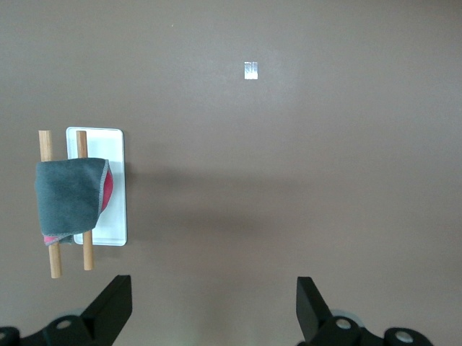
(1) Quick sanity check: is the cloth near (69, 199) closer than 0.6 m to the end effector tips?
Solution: Yep
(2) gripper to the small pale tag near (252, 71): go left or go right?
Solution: Right
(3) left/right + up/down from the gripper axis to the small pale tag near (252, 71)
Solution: 0.045 m right, 0.225 m up
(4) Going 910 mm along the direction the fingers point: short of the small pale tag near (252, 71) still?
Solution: Nope
